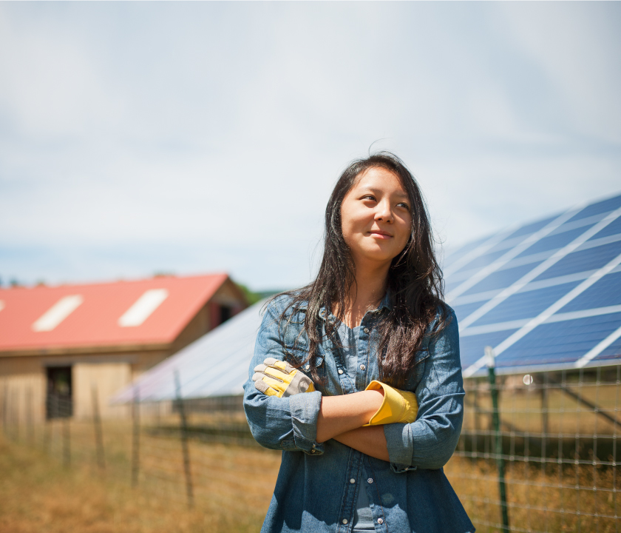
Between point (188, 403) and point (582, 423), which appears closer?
point (582, 423)

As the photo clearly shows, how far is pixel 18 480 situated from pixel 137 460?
6.49 ft

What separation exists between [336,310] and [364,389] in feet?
1.00

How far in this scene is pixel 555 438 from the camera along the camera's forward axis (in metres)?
8.26

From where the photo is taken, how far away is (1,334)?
20.5 metres

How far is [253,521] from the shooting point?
534 cm

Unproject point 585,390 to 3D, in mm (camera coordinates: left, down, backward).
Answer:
(-7249, 3268, -13250)

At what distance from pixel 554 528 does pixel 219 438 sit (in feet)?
27.7

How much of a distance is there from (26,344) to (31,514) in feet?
49.7

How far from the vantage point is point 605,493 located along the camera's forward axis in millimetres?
4430

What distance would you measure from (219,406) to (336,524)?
38.0 feet

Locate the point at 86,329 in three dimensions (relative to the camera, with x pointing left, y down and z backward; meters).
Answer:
(8.78, 2.47, -19.64)

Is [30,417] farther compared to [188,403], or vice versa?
[30,417]

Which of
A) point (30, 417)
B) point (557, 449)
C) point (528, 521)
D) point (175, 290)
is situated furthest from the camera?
point (175, 290)

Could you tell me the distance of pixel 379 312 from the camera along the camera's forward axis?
1.81m

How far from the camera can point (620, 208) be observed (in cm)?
645

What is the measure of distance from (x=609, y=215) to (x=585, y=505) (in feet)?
12.1

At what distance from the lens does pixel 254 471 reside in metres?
7.36

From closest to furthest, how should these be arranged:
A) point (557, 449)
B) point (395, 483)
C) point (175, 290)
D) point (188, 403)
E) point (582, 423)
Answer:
point (395, 483), point (557, 449), point (582, 423), point (188, 403), point (175, 290)

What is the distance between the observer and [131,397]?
940 centimetres

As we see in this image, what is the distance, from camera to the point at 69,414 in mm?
15234

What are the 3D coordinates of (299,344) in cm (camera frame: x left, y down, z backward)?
(4, 28, -178)

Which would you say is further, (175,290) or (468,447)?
(175,290)
